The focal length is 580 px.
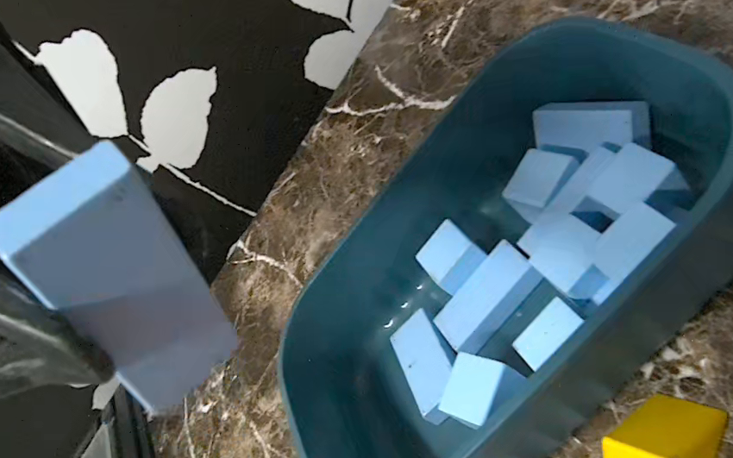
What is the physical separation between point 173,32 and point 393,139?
26.3cm

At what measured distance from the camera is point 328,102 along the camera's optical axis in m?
0.617

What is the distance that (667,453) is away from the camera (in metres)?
0.213

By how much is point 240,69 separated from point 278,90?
0.154ft

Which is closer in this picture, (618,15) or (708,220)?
(708,220)

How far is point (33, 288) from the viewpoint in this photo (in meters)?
0.108

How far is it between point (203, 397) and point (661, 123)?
41.3 cm

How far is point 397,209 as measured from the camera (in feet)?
1.167

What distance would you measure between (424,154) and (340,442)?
0.532 feet

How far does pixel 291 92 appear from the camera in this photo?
659 millimetres

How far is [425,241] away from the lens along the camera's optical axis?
0.371 meters

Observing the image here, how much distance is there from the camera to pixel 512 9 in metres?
0.461

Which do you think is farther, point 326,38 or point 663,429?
point 326,38

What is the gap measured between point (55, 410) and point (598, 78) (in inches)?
24.83

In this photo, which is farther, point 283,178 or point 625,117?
point 283,178

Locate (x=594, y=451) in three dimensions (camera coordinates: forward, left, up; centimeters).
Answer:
(25.8, -10.1, -9.3)

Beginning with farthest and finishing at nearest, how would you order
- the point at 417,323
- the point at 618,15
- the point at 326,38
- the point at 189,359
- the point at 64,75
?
1. the point at 326,38
2. the point at 64,75
3. the point at 618,15
4. the point at 417,323
5. the point at 189,359

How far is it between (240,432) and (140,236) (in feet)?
1.228

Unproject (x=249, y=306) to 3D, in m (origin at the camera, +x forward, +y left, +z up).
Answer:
(0.534, 0.111, -0.069)

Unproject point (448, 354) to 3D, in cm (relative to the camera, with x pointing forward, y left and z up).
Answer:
(32.4, -4.5, -6.6)

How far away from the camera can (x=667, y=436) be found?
223 millimetres

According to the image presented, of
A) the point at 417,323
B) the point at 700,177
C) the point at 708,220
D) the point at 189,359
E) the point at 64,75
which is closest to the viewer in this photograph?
the point at 189,359

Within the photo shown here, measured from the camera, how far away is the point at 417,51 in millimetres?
536
